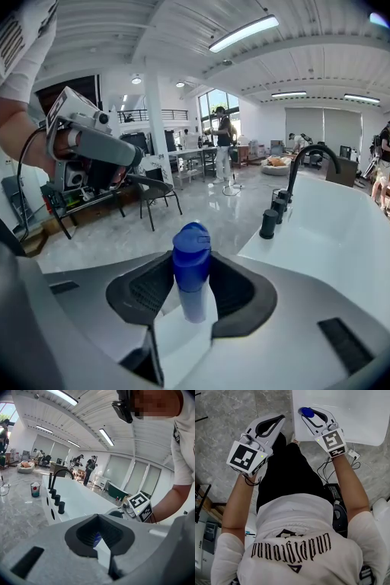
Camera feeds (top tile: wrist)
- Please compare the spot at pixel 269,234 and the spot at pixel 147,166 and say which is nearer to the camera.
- the spot at pixel 269,234
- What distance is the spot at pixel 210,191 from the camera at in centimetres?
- 226 centimeters
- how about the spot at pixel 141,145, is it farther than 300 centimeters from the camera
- nope
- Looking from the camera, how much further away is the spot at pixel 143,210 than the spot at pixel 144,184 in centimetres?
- 69 centimeters
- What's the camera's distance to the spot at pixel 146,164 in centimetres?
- 169 centimeters
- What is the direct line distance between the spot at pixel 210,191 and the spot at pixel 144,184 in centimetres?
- 142 centimeters
